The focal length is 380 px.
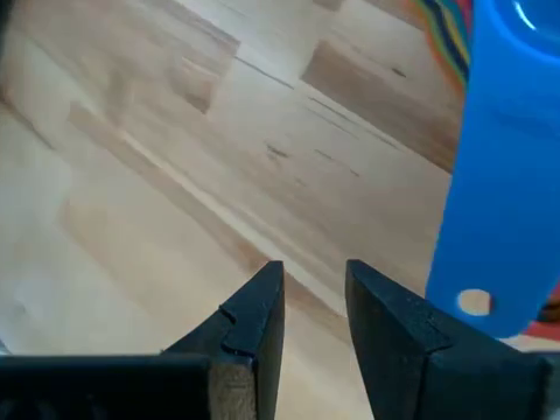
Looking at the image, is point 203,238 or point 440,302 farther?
point 203,238

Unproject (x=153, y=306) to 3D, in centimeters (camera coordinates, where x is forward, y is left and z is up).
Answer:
(25.0, 8.4, -6.4)

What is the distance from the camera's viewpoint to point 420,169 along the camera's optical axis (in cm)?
17.2

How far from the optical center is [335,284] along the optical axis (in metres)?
0.196

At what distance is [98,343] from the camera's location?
277mm

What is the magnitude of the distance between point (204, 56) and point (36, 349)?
0.895 ft

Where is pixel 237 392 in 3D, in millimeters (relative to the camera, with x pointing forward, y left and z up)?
(45, 5, -22)

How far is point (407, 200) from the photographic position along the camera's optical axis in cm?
17.6

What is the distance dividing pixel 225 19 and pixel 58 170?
0.164m

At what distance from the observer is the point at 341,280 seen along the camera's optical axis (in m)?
0.194

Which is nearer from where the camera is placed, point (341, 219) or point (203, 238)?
point (341, 219)

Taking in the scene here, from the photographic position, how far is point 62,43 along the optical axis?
0.253 metres

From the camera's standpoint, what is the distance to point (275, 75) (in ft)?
0.638

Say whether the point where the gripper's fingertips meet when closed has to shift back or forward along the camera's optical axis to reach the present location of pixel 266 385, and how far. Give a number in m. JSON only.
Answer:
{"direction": "back", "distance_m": 0.040}

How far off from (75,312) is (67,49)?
0.613 feet

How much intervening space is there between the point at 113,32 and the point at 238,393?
0.823 ft

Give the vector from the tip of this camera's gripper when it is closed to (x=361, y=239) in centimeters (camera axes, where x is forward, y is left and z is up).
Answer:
(7.8, -2.9, 0.4)

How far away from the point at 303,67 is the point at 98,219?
0.173m

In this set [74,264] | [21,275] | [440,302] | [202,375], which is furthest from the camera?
[21,275]

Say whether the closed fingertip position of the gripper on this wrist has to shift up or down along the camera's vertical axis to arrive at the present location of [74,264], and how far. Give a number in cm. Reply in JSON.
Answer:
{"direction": "down", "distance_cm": 2.1}

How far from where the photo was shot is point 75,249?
274mm

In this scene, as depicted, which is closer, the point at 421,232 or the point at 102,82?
the point at 421,232

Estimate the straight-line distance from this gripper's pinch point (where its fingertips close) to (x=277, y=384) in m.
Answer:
0.033

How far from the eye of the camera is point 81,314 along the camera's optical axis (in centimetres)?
28.0

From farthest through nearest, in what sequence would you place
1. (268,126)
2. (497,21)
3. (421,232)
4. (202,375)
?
(268,126) → (421,232) → (497,21) → (202,375)

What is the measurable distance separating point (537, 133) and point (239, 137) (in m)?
0.145

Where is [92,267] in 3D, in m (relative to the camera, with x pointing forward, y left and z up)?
(0.269, 0.133, -0.041)
